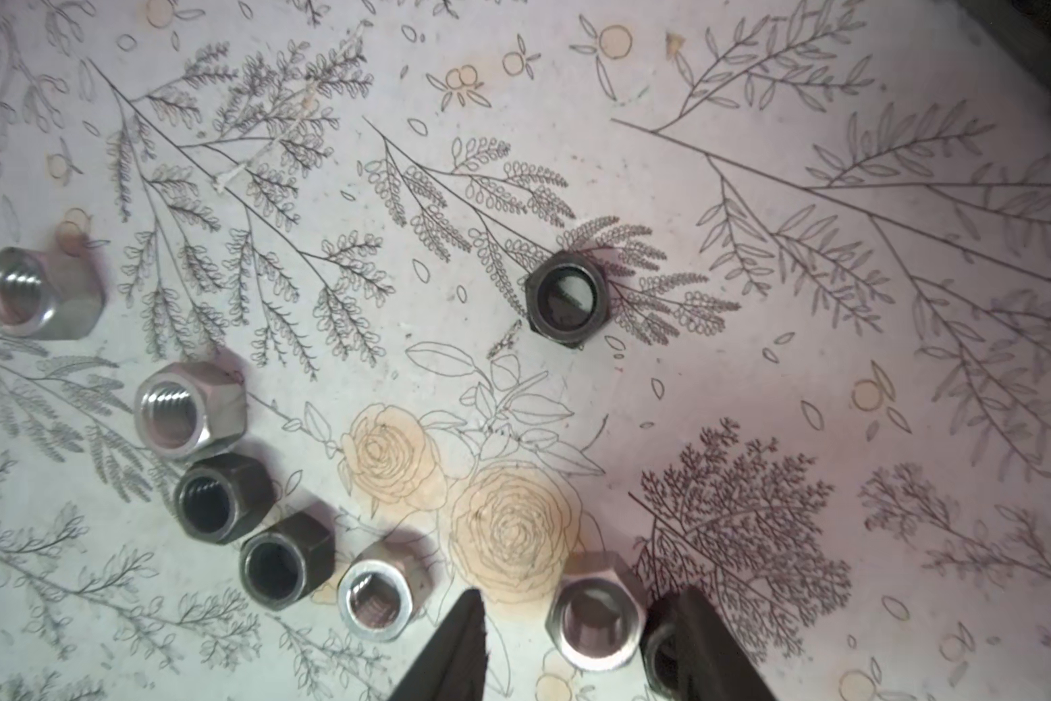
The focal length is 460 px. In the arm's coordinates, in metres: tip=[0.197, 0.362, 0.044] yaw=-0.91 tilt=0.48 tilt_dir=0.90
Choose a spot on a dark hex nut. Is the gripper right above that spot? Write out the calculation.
Dark hex nut: at (657, 654)
Going straight down, the gripper lands at: (587, 572)
Gap right in the image ~ 0.018 m
Gap up in the image ~ -0.019 m
Image right, in the arm's axes = (cos(yaw), sin(yaw)) = (cos(-0.91), sin(-0.91)) = (0.614, -0.790)
Image up, in the arm's axes = (-sin(yaw), cos(yaw)) = (0.790, 0.614)
Move = gap right * image right + gap up * image up = 0.018 * (0.614, -0.790) + (-0.019) * (0.790, 0.614) = (-0.004, -0.026) m
Goal = tip + move = (0.197, 0.362) + (-0.004, -0.026) = (0.193, 0.336) m
Distance to move = sqrt((-0.004)**2 + (-0.026)**2) = 0.026 m
Lined up (within 0.02 m)? 0.026 >= 0.02, so no
